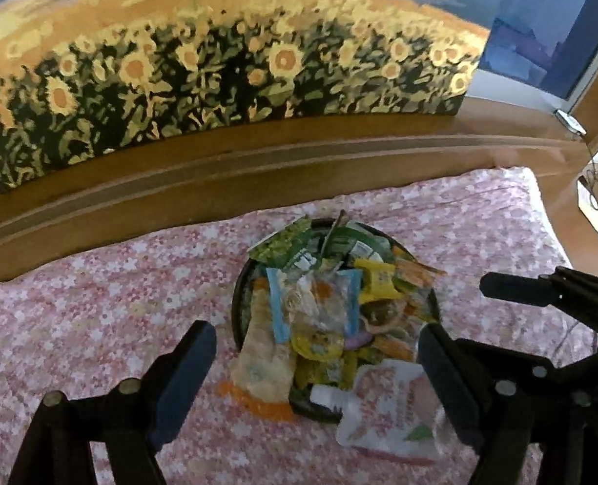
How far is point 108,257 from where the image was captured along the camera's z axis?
21.5 cm

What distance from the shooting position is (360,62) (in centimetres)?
21.6

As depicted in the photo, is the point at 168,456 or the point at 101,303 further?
the point at 101,303

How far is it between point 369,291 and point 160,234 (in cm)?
17.3

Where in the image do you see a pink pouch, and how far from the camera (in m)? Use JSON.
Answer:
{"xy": [392, 414], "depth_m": 0.162}

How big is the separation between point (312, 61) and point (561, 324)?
40.1 cm

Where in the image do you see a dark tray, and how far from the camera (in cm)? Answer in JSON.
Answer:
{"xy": [238, 297], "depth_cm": 22.5}

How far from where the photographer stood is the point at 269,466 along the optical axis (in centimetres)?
17.0

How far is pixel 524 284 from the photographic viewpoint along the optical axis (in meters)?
0.155

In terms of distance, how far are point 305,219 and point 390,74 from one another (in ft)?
0.513

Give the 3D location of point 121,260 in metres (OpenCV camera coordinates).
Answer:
(-0.149, 0.014, 0.219)

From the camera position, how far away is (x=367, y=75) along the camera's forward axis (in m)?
0.228

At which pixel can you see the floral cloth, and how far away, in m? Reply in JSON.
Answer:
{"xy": [84, 302], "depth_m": 0.204}

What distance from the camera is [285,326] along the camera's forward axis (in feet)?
0.650

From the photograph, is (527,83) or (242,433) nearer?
(242,433)

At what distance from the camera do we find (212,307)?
0.230 meters

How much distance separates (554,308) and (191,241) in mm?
415

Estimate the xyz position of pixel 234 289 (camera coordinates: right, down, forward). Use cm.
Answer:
(-5.0, 3.7, 22.5)

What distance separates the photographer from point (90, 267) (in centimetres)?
20.9

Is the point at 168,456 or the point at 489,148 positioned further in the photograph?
the point at 489,148
